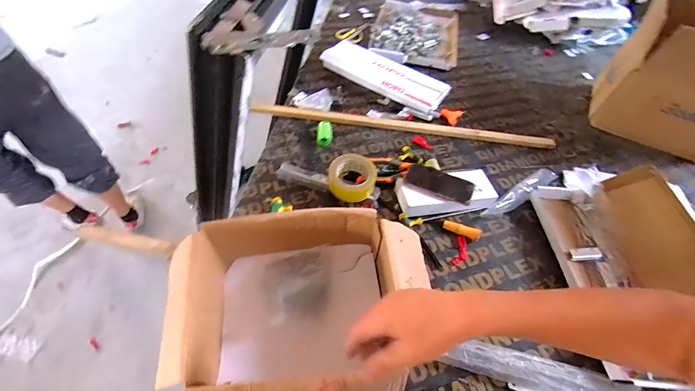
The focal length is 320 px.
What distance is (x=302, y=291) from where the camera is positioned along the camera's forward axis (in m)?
0.58

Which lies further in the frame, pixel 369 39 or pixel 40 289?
pixel 40 289

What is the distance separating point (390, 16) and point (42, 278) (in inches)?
74.07

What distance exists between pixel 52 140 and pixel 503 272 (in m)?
1.60

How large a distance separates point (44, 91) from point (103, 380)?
3.549 feet

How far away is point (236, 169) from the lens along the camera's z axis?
585 mm

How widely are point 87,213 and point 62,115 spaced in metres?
0.49

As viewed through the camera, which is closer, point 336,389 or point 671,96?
point 336,389

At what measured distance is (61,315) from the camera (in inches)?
52.15

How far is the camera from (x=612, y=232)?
734mm

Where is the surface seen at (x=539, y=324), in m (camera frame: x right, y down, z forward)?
(0.188, 0.127, 0.317)

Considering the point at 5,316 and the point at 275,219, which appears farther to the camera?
the point at 5,316

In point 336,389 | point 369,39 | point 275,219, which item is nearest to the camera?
point 336,389

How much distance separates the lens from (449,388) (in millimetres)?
555

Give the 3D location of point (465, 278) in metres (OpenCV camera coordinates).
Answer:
(0.249, 0.176, 0.681)

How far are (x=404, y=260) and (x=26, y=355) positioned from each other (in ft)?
5.21

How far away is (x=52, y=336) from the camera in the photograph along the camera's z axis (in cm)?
128.8

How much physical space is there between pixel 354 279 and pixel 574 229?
54.2 cm

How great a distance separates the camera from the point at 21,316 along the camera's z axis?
133.3 centimetres

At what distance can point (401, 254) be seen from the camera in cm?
52.6

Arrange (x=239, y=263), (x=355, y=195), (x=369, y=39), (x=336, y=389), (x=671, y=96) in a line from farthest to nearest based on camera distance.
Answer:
(x=369, y=39) → (x=671, y=96) → (x=355, y=195) → (x=239, y=263) → (x=336, y=389)

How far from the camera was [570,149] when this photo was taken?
0.94m

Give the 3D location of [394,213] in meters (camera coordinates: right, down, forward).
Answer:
(0.112, 0.044, 0.771)
